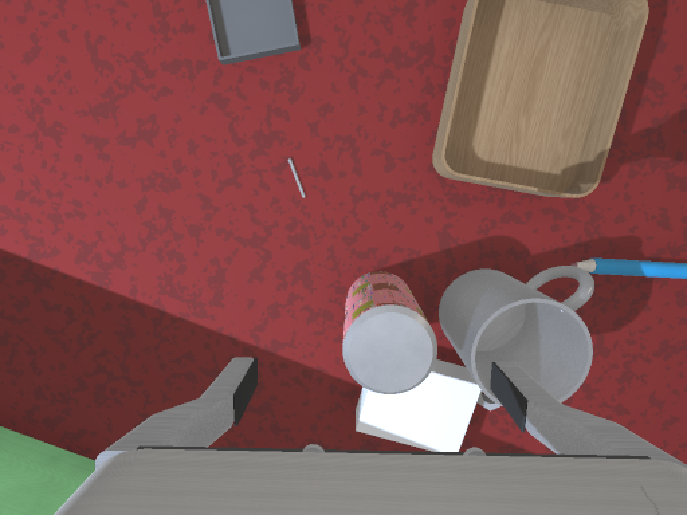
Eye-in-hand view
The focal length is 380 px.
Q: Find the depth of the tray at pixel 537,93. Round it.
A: 0.34 metres.
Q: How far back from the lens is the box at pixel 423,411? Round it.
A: 0.36 metres.
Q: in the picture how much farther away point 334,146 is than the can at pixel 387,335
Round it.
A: 0.10 metres.
